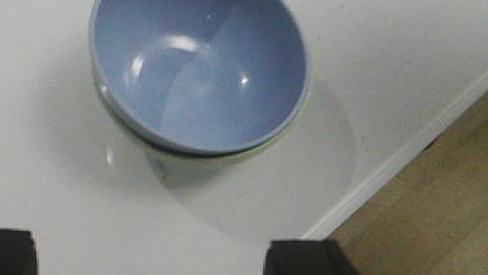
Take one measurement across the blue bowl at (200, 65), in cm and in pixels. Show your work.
Real size ~ 13.0 cm
Edge pixels: (92, 53), (305, 53)
Size in pixels = 305 - 92 = 213 px
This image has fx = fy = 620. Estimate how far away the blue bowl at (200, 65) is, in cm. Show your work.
Distance = focal length * real size / size in pixels = 620 * 13.0 / 213 = 37.8 cm
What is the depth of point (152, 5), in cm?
40.6
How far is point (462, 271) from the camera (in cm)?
117.0
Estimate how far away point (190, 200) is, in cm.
39.8
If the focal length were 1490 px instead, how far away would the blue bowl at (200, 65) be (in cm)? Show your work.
Distance = focal length * real size / size in pixels = 1490 * 13.0 / 213 = 90.9 cm
